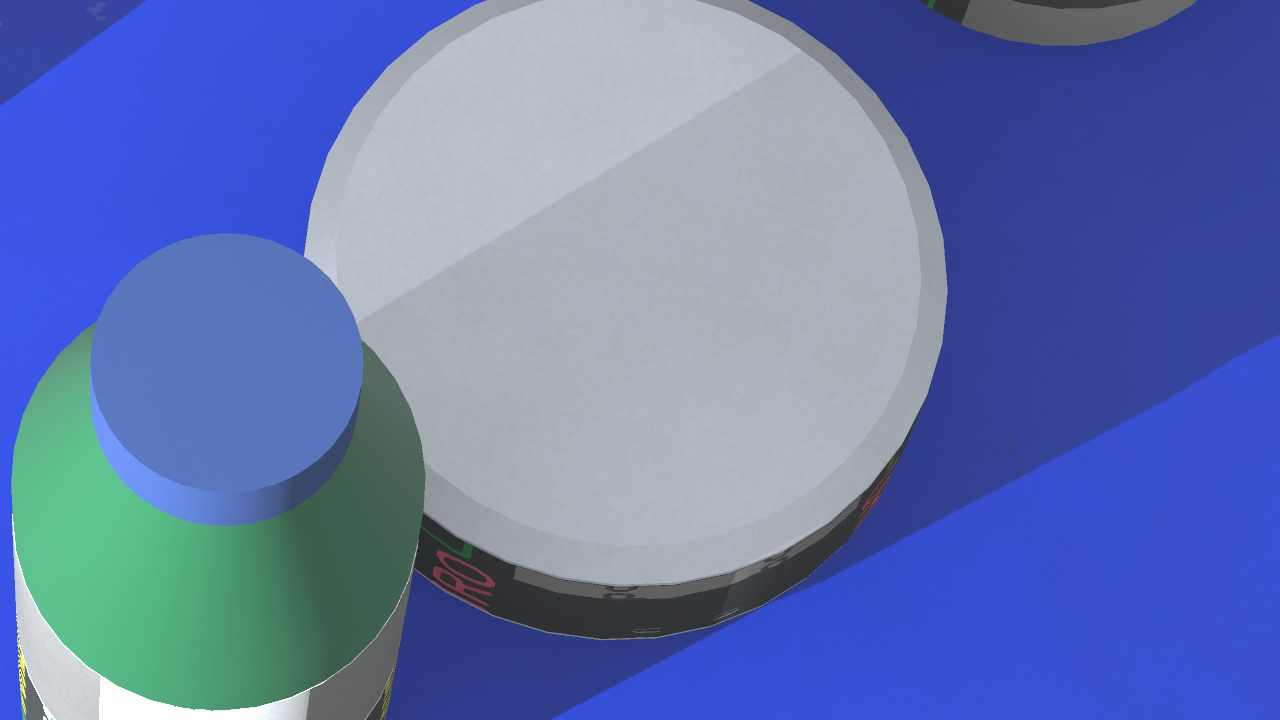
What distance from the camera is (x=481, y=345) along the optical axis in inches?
30.41

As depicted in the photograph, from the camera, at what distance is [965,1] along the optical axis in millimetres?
816

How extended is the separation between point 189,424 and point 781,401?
0.14 m

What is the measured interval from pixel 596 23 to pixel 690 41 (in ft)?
0.04

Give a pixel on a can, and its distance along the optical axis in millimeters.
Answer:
[636,302], 776 millimeters

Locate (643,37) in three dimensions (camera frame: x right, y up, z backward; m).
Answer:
(0.000, 0.043, -0.788)

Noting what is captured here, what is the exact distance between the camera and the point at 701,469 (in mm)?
770

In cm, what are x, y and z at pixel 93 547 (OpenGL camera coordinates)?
(-6.2, -2.1, -67.8)

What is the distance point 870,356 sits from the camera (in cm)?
77.7

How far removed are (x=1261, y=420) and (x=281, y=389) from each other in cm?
20.5

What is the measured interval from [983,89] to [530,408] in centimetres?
9.5

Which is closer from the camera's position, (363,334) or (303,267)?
(303,267)

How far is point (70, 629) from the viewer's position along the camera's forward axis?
27.29 inches

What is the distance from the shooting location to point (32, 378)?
802 mm

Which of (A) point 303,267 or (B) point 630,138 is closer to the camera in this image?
(A) point 303,267

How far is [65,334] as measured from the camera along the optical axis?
80.5cm

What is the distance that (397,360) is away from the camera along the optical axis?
2.529 feet

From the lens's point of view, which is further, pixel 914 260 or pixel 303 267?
pixel 914 260
